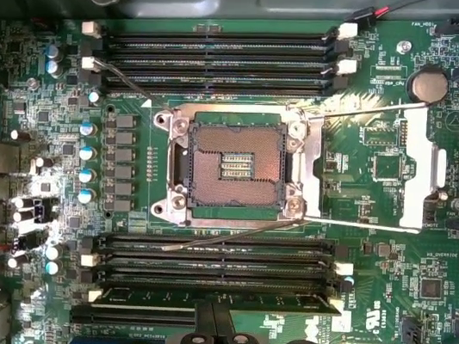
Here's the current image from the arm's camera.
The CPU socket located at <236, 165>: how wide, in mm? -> 86 mm.
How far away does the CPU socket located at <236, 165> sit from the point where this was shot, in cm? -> 20.9 cm.
